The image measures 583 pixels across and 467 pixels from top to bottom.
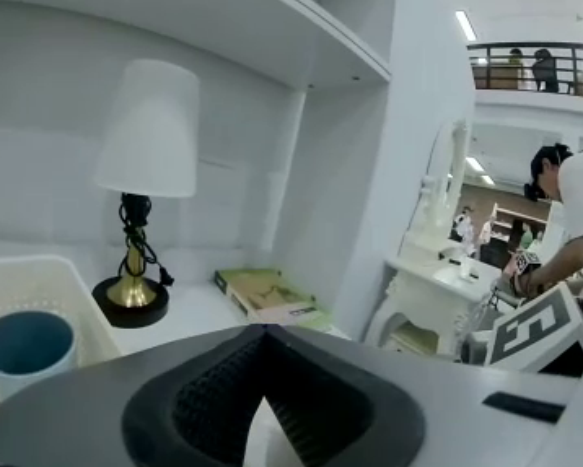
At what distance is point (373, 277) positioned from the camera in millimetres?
1120

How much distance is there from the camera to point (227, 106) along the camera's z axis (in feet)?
1.56

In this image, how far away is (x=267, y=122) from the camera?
55.1 cm

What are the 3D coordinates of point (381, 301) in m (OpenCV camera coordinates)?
(0.487, 0.371, 1.303)

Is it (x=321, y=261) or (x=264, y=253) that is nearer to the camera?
(x=321, y=261)

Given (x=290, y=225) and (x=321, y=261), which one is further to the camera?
(x=290, y=225)

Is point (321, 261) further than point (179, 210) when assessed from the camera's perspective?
Yes

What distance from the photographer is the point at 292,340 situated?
0.10 meters

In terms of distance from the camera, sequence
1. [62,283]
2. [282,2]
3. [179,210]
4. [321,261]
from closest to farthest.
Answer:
1. [62,283]
2. [282,2]
3. [179,210]
4. [321,261]

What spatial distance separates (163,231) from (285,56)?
43.2 centimetres

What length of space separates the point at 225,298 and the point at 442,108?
1396 mm

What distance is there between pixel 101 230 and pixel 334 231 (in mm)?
472

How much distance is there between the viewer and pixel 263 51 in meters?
0.38

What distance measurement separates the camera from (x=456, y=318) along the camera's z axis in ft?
3.09

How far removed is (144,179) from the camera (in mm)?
258

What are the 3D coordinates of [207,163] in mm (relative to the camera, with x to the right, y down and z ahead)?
(-179, -150, 493)

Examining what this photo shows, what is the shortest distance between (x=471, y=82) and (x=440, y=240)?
122.7 centimetres

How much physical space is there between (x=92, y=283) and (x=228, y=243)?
31.7 centimetres

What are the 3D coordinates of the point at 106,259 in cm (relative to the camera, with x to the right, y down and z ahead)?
(-36.5, 6.1, 41.3)

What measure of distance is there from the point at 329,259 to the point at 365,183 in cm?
17.5

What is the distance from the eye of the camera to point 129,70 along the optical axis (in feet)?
0.75

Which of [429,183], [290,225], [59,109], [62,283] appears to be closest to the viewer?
[62,283]

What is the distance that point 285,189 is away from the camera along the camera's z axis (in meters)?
0.63
